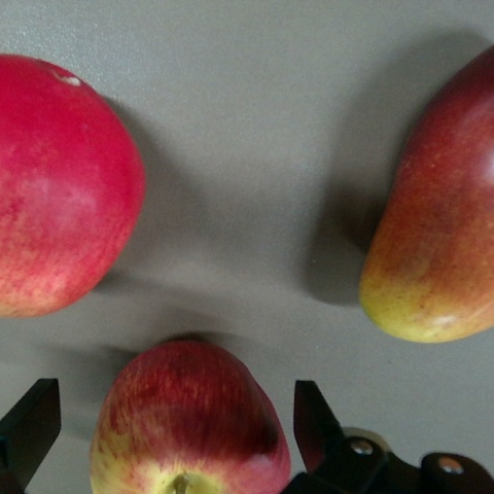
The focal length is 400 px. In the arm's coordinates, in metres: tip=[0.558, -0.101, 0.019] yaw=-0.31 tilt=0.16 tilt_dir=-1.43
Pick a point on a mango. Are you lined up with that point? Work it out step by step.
Mango: at (456, 206)
Going straight down, the gripper lands at: (176, 402)
Offset right in the picture: about 0.091 m
Offset up in the picture: about 0.082 m
Picture right, in the arm's axes = (cos(yaw), sin(yaw)) = (cos(-0.31), sin(-0.31)) = (0.952, -0.305)
Picture up, in the arm's axes = (-sin(yaw), cos(yaw)) = (0.305, 0.952)
Move = offset right * picture right + offset up * picture up = 0.091 * (0.952, -0.305) + 0.082 * (0.305, 0.952) = (0.112, 0.050) m
New position = tip + move = (0.558, -0.101) + (0.112, 0.050) = (0.670, -0.051) m
Distance to move = sqrt(0.112^2 + 0.050^2) = 0.123 m
Lined up (within 0.02 m)? 0.123 >= 0.02, so no
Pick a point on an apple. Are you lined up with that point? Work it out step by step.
Apple: at (189, 422)
Going straight down, the gripper lands at: (176, 402)
Offset right in the picture: about 0.004 m
Offset up in the picture: about 0.016 m, after correcting for the viewing angle (in raw pixels, the point is below the landing spot)
Picture right, in the arm's axes = (cos(yaw), sin(yaw)) = (cos(-0.31), sin(-0.31)) = (0.952, -0.305)
Picture up, in the arm's axes = (-sin(yaw), cos(yaw)) = (0.305, 0.952)
Move = offset right * picture right + offset up * picture up = 0.004 * (0.952, -0.305) + 0.016 * (0.305, 0.952) = (0.009, 0.014) m
New position = tip + move = (0.558, -0.101) + (0.009, 0.014) = (0.567, -0.087) m
Distance to move = sqrt(0.009^2 + 0.014^2) = 0.017 m
Lined up (within 0.02 m)? 0.017 < 0.02, so yes
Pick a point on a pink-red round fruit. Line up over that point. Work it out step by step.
Pink-red round fruit: at (4, 185)
Going straight down, the gripper lands at: (176, 402)
Offset right in the picture: about -0.038 m
Offset up in the picture: about 0.093 m
Picture right, in the arm's axes = (cos(yaw), sin(yaw)) = (cos(-0.31), sin(-0.31)) = (0.952, -0.305)
Picture up, in the arm's axes = (-sin(yaw), cos(yaw)) = (0.305, 0.952)
Move = offset right * picture right + offset up * picture up = -0.038 * (0.952, -0.305) + 0.093 * (0.305, 0.952) = (-0.008, 0.100) m
New position = tip + move = (0.558, -0.101) + (-0.008, 0.100) = (0.550, -0.001) m
Distance to move = sqrt((-0.008)^2 + 0.100^2) = 0.100 m
Lined up before moving (within 0.02 m)? 0.100 >= 0.02, so no
